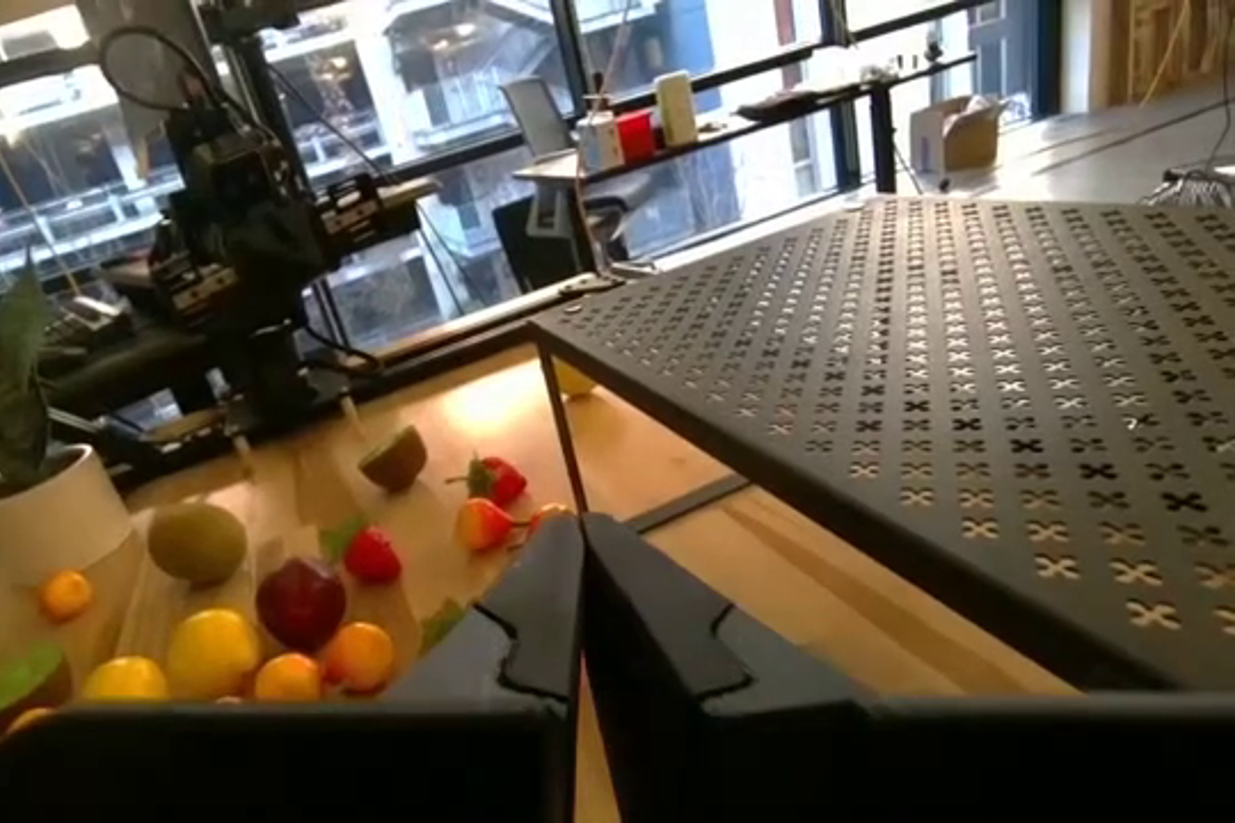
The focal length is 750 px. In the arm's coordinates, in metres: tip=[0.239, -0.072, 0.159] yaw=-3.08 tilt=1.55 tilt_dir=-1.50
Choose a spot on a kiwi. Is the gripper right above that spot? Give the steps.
Kiwi: pixel (28, 684)
Going straight down, the gripper lands at: (647, 733)
Offset right in the image ≈ -0.315 m
Offset up in the image ≈ 0.206 m
Image right, in the arm's axes = (cos(yaw), sin(yaw)) = (cos(-3.08), sin(-3.08)) = (-0.998, -0.062)
Image up, in the arm's axes = (-sin(yaw), cos(yaw)) = (0.062, -0.998)
Move = offset right × image right + offset up × image up = -0.315 × (-0.998, -0.062) + 0.206 × (0.062, -0.998) = (0.327, -0.186) m
New position = tip + move = (0.239, -0.072) + (0.327, -0.186) = (0.566, -0.258) m
Distance to move = √(0.327² + (-0.186)²) = 0.376 m
Lined up (within 0.02 m)? 0.376 ≥ 0.02, so no
